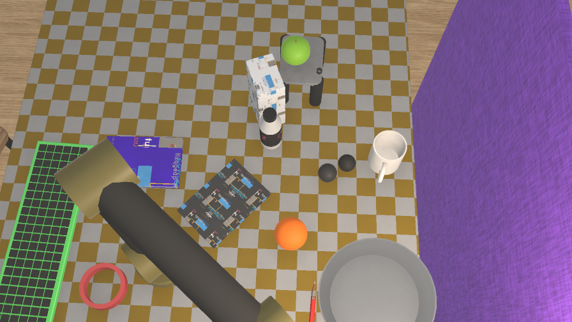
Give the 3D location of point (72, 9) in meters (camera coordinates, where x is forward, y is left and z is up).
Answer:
(1.454, 0.554, 0.391)

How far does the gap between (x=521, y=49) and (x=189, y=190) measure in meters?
0.764

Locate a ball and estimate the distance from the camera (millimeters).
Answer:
(346, 163), 1251 millimeters

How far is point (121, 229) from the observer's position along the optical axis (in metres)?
0.910

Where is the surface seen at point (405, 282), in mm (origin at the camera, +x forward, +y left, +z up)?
(1185, -252, -256)

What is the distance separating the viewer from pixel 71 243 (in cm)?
121.6

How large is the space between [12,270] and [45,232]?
0.326 ft

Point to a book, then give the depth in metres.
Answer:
(223, 202), 1.246 metres

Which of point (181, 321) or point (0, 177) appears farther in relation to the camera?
point (0, 177)

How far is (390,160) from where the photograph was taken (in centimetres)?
120.6

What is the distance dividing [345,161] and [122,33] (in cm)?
66.2

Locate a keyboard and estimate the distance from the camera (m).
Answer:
(39,238), 1.209 m

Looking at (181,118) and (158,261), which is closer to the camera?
(158,261)

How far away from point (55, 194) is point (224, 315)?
22.60 inches

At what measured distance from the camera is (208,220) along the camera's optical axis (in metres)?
1.230

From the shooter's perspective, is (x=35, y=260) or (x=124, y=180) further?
(x=35, y=260)

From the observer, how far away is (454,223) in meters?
1.549

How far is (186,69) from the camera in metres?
1.386

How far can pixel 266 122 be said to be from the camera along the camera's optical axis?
1202 millimetres

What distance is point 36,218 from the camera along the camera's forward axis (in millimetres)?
1222
